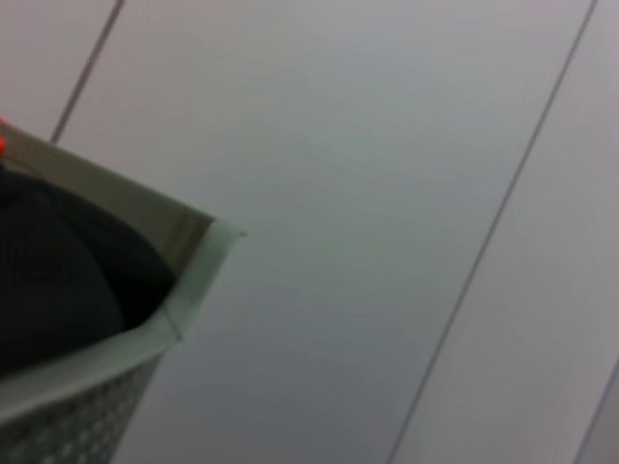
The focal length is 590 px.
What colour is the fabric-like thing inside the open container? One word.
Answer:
Black
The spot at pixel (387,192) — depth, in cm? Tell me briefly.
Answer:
Looks like 49.3 cm.
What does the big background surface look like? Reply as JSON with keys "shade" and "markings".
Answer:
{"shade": "pale grey", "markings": "thin dark straight lines"}
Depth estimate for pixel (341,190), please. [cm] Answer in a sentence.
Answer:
I'd estimate 46.8 cm.
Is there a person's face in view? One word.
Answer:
No
